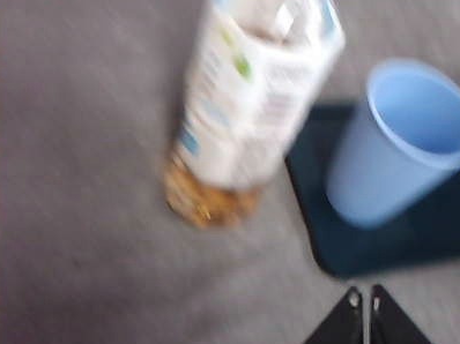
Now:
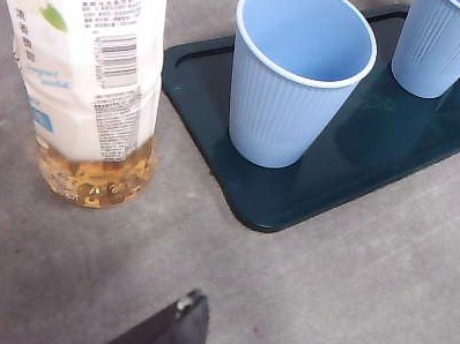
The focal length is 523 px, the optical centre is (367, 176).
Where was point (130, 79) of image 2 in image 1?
[278, 128]
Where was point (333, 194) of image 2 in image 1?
[406, 260]
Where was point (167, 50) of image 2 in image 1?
hidden
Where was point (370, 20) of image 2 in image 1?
out of view
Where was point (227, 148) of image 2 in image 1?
[321, 198]
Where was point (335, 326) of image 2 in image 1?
out of view
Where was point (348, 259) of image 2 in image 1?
hidden
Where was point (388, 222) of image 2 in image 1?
[453, 298]
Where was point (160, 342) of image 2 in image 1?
on the gripper
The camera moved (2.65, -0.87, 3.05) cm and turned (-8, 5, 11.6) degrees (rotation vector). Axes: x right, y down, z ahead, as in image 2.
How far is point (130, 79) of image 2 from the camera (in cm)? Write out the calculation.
Same point in image 1: (278, 128)
Lens distortion: small
Corrected for the turn = (278, 128) rotated by (8, -5, -11.6) degrees = (212, 76)
Shift in x = 212 - 130 = 82 px
Pixels from centre = 212 - 367 = -155 px
Depth = (focal length * move right - pixels from centre * move ahead) / shift = (523 * 2.65 - (-155) * 3.05) / 82 = (1385.95 - (-472.75)) / 82 = 1858.7 / 82 = 22.7 cm
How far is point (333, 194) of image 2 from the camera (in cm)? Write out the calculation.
Same point in image 1: (406, 260)
Lens distortion: small
Corrected for the turn = (406, 260) rotated by (8, -5, -11.6) degrees = (369, 182)
Shift in x = 369 - 333 = 36 px
Pixels from centre = 369 - 367 = 2 px
Depth = (focal length * move right - pixels from centre * move ahead) / shift = (523 * 2.65 - 2 * 3.05) / 36 = (1385.95 - 6.1) / 36 = 1379.85 / 36 = 38.3 cm
